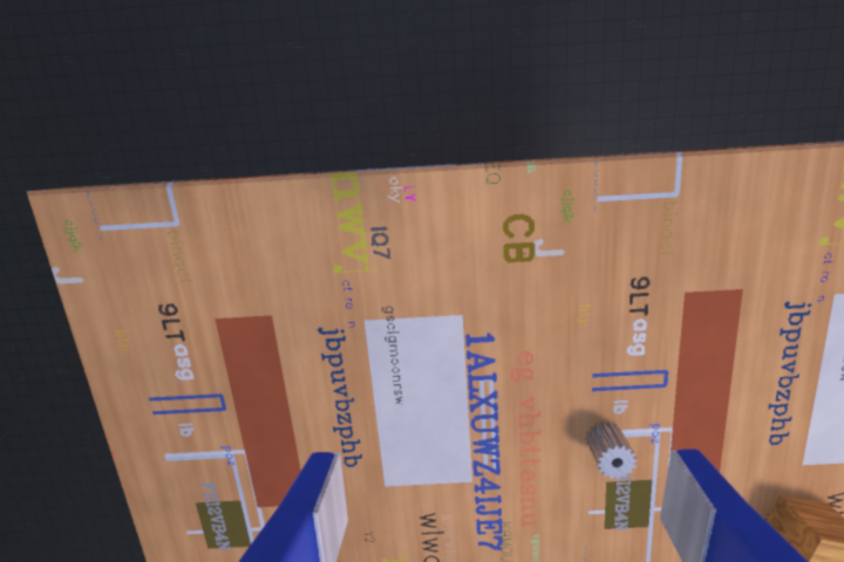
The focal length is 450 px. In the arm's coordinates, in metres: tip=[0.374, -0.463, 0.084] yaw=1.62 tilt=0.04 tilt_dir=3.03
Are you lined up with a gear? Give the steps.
Gear: pixel (611, 450)
Where the gripper would land: (478, 306)
Offset right in the picture: about 0.068 m
Offset up in the picture: about -0.071 m
Picture right, in the arm's axes = (cos(yaw), sin(yaw)) = (cos(1.62), sin(1.62)) = (-0.049, 0.999)
Picture up, in the arm's axes = (-sin(yaw), cos(yaw)) = (-0.999, -0.049)
Move = offset right * picture right + offset up * picture up = 0.068 * (-0.049, 0.999) + (-0.071) * (-0.999, -0.049) = (0.068, 0.071) m
Goal = tip + move = (0.374, -0.463) + (0.068, 0.071) = (0.442, -0.392) m
Length of the move = sqrt(0.068^2 + 0.071^2) = 0.098 m
Lined up (within 0.02 m)? 0.098 >= 0.02, so no
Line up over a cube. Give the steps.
Cube: pixel (818, 532)
Where the gripper would land: (478, 306)
Offset right in the picture: about 0.182 m
Offset up in the picture: about -0.122 m
Picture right, in the arm's axes = (cos(yaw), sin(yaw)) = (cos(1.62), sin(1.62)) = (-0.049, 0.999)
Picture up, in the arm's axes = (-sin(yaw), cos(yaw)) = (-0.999, -0.049)
Move = offset right * picture right + offset up * picture up = 0.182 * (-0.049, 0.999) + (-0.122) * (-0.999, -0.049) = (0.113, 0.188) m
Goal = tip + move = (0.374, -0.463) + (0.113, 0.188) = (0.487, -0.275) m
Length of the move = sqrt(0.113^2 + 0.188^2) = 0.219 m
Already lined up (within 0.02 m)? 0.219 >= 0.02, so no
